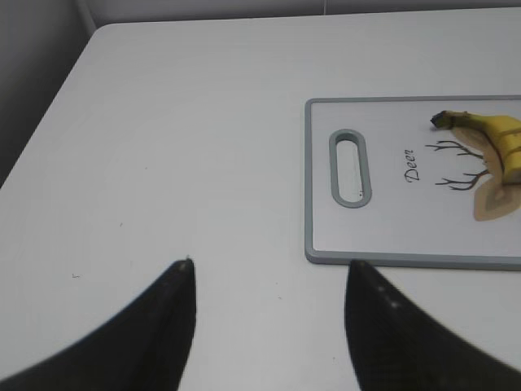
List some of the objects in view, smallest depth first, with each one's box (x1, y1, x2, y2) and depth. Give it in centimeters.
white cutting board: [305, 96, 521, 270]; 38.3 cm
yellow banana: [431, 111, 521, 184]; 41.1 cm

